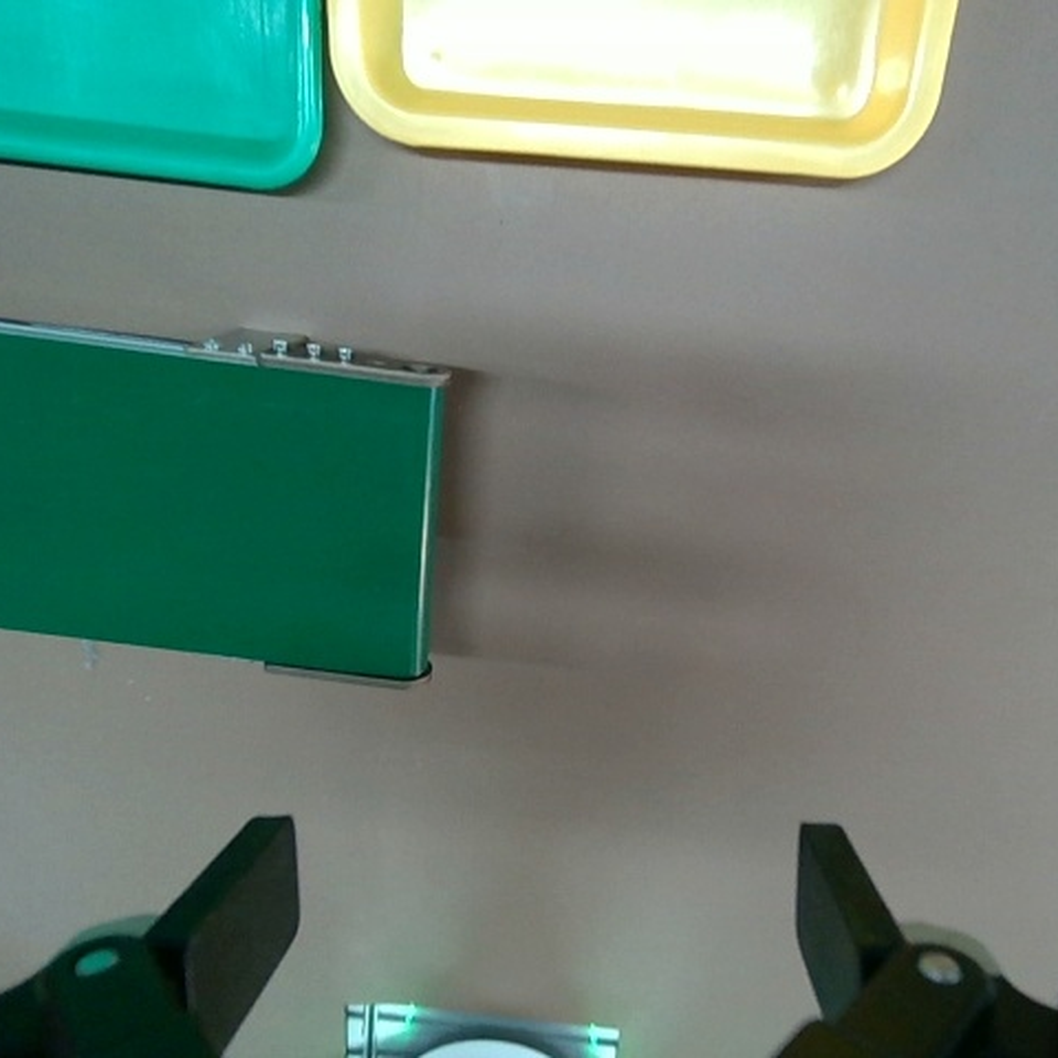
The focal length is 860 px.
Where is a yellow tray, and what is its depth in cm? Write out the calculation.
Position in the image: (754, 87)
Edge pixels: (342, 89), (940, 89)
Apparent size = 940 − 342 = 598 px
Physical size ≈ 26.0 cm
Depth = focal length × physical size / apparent size = 860 × 26.0 / 598 = 37.4 cm
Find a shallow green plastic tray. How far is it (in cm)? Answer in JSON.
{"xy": [177, 89], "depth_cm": 39.6}
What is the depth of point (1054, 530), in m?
0.466
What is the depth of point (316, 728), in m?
0.524
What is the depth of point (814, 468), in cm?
45.7
